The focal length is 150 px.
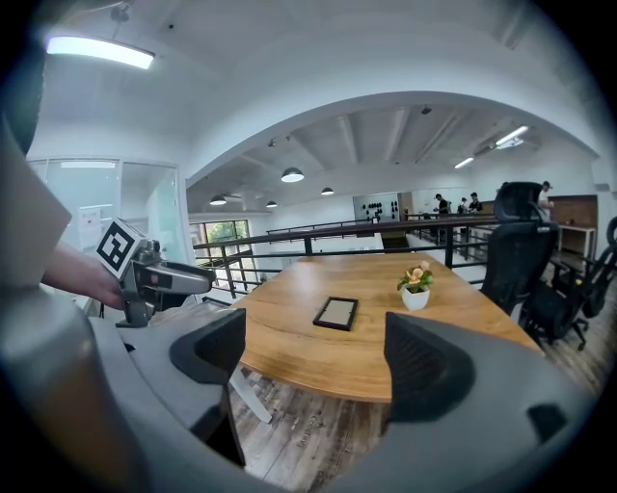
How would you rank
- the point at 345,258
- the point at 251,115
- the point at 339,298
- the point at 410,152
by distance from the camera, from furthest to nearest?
1. the point at 410,152
2. the point at 251,115
3. the point at 345,258
4. the point at 339,298

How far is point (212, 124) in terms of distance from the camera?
1638mm

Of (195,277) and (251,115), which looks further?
(251,115)

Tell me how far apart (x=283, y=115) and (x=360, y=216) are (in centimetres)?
557.7

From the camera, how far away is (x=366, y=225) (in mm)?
1166

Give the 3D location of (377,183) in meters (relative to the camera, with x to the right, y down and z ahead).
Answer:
(2.702, -2.390, 5.312)

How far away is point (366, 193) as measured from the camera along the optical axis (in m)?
5.573

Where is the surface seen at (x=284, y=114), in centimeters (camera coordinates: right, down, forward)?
(-25.9, -132.2, 119.3)

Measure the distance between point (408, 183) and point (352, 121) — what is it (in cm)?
346.5

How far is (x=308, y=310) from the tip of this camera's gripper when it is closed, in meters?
0.423

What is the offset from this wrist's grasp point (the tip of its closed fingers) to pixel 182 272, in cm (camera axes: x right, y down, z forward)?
(-18.0, -0.9, 6.5)

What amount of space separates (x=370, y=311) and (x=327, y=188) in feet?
19.330

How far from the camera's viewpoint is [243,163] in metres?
3.875

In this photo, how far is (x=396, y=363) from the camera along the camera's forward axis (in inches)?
2.31

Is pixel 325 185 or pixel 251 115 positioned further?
pixel 325 185

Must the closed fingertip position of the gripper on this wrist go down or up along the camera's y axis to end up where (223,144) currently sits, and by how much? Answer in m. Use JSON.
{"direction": "up", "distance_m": 1.360}

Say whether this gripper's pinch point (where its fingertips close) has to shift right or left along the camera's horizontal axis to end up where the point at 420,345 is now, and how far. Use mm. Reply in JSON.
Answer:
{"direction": "right", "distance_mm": 54}

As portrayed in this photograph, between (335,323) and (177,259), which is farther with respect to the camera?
(177,259)

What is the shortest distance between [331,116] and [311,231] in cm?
121.2

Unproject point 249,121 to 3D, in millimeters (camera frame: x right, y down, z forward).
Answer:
(-729, -1452, 1369)

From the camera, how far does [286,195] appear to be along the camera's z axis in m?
6.459

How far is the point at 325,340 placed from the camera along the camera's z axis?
33.9 centimetres

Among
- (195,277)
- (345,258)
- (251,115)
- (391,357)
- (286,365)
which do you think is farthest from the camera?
(251,115)

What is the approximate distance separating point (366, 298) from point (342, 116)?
404.0 centimetres

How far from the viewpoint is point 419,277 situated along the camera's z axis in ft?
1.182

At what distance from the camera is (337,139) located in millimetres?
3736

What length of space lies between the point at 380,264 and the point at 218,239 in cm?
614.3
